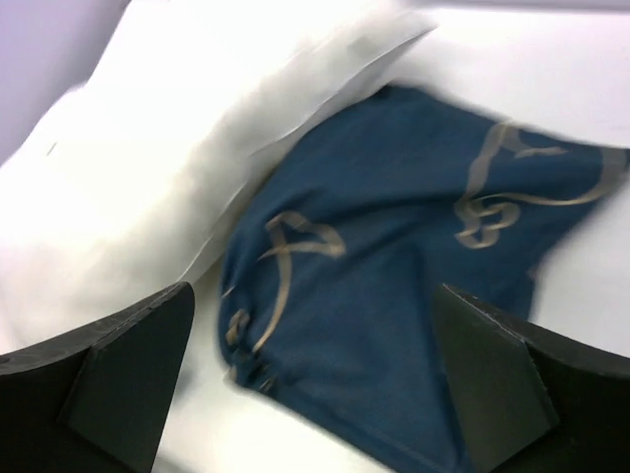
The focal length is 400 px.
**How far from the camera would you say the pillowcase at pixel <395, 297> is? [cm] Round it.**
It's 42 cm away.

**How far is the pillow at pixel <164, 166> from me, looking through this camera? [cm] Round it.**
38 cm.

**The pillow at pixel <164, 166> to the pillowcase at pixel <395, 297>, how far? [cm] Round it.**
Approximately 27 cm.

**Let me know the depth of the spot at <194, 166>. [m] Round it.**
It's roughly 0.38 m from the lens.

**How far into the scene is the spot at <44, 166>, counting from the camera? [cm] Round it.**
Looks like 42 cm.

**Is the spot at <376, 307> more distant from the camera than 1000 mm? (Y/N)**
N

